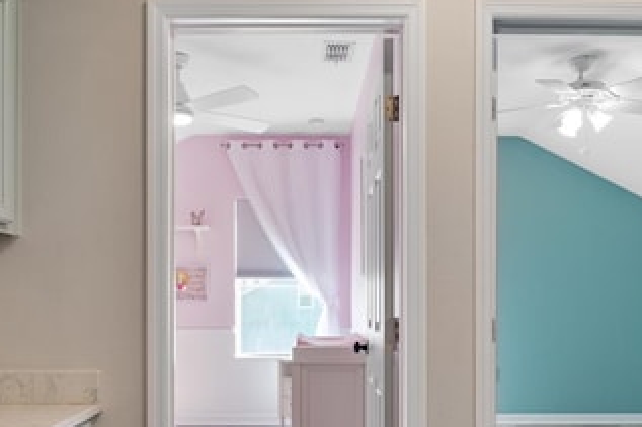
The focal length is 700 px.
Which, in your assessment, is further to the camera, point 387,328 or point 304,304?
point 304,304

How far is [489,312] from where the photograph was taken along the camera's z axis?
88.4 inches

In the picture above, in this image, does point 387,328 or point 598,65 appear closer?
point 387,328

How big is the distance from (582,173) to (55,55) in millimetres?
5272

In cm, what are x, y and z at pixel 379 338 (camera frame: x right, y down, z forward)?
(22, 47, 254)

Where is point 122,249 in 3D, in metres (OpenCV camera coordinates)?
(-0.65, 0.12, 2.27)

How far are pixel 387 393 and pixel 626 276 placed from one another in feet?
15.5

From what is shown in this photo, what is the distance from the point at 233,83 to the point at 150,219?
2.71m

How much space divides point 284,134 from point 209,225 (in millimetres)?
1050

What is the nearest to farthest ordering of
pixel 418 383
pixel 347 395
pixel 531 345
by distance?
pixel 418 383
pixel 347 395
pixel 531 345

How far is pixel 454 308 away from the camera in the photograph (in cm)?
224

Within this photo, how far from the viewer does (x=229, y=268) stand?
6268 millimetres

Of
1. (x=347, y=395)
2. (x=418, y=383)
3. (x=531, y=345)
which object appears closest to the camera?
(x=418, y=383)

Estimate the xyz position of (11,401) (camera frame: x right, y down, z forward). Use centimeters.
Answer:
(-100, 61, 218)

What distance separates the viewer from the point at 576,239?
253 inches

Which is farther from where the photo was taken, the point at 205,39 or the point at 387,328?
the point at 205,39

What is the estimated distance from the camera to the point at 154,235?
2.25 metres

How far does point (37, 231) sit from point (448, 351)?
1.39 m

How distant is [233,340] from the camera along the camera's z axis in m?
6.14

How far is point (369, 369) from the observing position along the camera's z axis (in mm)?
2917

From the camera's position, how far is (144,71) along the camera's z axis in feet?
7.60

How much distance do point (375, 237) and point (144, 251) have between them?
3.15 ft

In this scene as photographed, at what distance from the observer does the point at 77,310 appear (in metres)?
2.24
